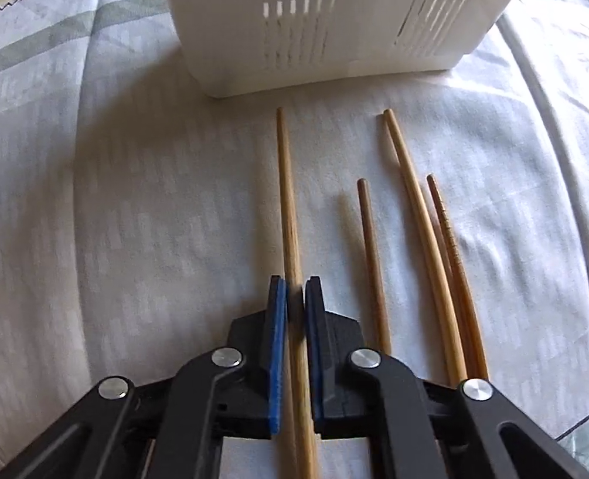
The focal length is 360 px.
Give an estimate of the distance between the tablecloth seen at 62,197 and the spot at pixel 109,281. 0.05 m
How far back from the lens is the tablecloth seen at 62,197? 0.14 m
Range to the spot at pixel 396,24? 0.11 m
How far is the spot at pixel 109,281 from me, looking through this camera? 0.13 m
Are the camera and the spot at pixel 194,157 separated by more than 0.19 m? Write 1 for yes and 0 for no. 0
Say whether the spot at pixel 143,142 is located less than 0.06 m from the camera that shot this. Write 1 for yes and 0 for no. 0
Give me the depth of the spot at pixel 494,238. 0.14 m
